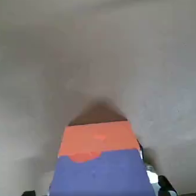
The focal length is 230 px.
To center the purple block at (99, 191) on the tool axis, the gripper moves 0.1 inches to the right and 0.6 inches up.
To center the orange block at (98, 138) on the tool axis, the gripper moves 0.1 inches to the left and 1.2 inches up.
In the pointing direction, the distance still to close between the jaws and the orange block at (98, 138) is 1.5 inches.
